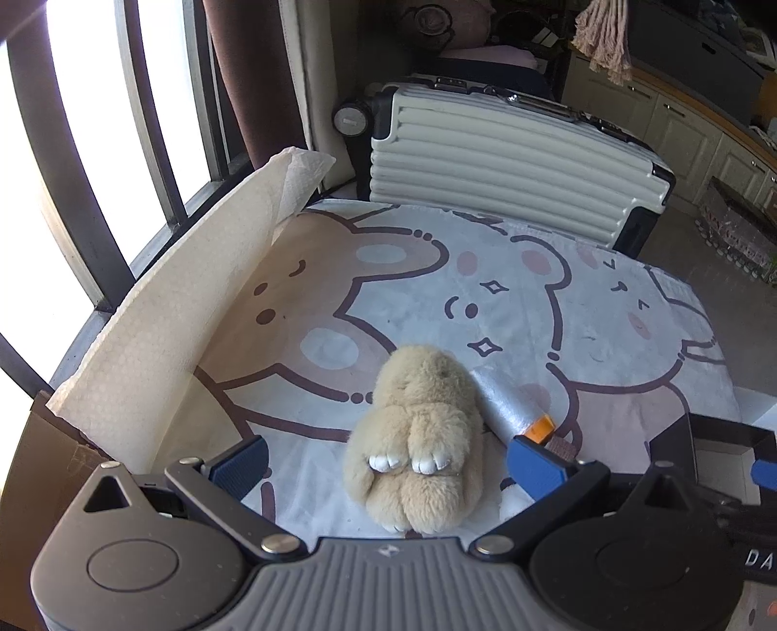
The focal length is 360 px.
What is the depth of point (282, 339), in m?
0.39
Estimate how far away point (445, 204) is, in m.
0.54
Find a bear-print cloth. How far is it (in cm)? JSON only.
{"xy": [437, 301], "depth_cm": 42.3}
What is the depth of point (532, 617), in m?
0.04
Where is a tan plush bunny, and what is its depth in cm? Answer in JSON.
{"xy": [418, 437], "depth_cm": 24.6}
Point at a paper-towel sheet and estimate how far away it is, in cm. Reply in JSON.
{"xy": [160, 311], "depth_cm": 25.9}
